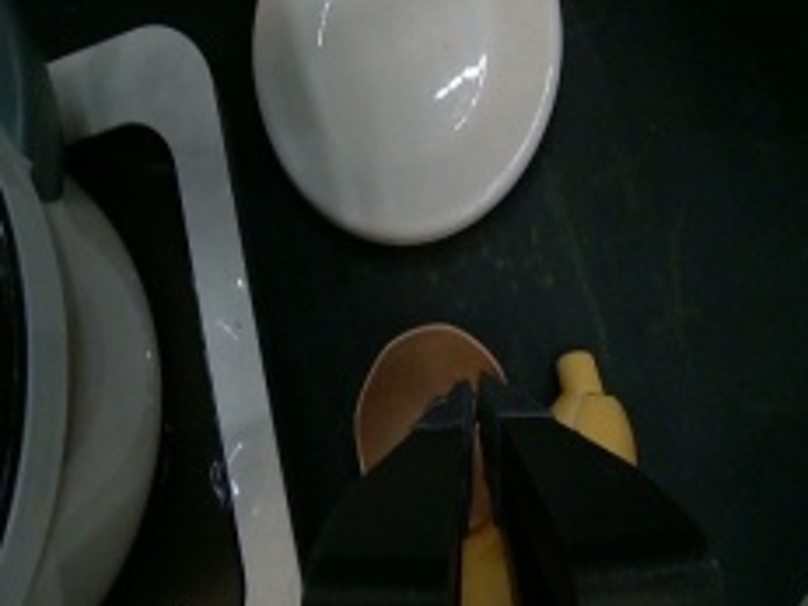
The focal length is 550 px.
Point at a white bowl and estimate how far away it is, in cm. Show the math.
Pixel: (417, 50)
Edge pixels: (253, 68), (557, 68)
Apparent size = 557 - 253 = 304 px
Real size ≈ 9.7 cm
Distance = focal length · real size / apparent size = 550 · 9.7 / 304 = 17.5 cm
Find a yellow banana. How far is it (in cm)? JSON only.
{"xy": [582, 415], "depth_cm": 15.6}
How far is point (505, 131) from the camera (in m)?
0.17
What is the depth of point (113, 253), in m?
0.13
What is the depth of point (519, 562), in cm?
11.5
